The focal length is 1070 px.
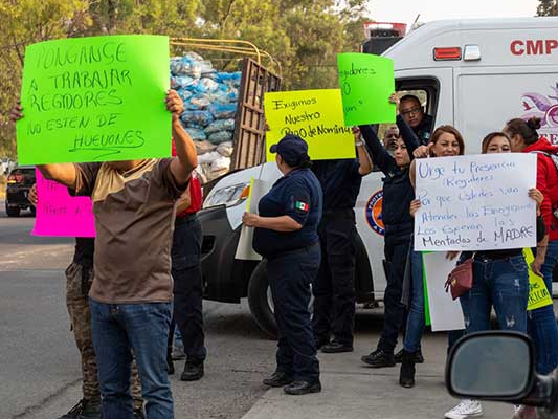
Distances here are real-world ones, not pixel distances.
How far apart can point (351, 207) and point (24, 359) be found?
8.99ft

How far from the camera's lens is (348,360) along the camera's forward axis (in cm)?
818

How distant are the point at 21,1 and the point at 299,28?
87.9 ft

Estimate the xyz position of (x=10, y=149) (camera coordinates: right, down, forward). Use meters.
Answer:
(-16.01, -3.60, 64.36)

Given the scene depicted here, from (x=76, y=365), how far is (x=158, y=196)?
357cm

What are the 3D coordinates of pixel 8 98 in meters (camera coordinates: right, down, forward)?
(-13.75, -5.63, 54.84)

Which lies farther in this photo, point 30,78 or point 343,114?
point 343,114

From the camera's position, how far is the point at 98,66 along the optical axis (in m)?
4.69

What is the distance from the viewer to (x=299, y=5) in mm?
66863

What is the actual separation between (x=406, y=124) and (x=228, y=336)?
296 centimetres

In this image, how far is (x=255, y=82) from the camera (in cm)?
1466

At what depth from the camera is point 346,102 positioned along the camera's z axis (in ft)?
24.6

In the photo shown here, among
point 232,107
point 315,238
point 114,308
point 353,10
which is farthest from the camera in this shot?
point 353,10

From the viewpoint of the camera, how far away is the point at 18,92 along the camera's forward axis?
178 feet

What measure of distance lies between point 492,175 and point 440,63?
2782 millimetres

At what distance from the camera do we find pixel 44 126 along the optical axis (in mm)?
4745

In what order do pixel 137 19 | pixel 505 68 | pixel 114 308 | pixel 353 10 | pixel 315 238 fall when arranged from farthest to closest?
pixel 353 10 → pixel 137 19 → pixel 505 68 → pixel 315 238 → pixel 114 308

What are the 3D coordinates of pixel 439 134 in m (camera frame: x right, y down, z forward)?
(0.98, -0.46, 6.55)

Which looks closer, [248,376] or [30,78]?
[30,78]

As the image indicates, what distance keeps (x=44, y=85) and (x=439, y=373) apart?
4027 millimetres

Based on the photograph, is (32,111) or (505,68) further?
(505,68)

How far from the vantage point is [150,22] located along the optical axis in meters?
53.2

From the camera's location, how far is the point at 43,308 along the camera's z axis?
10.7 m
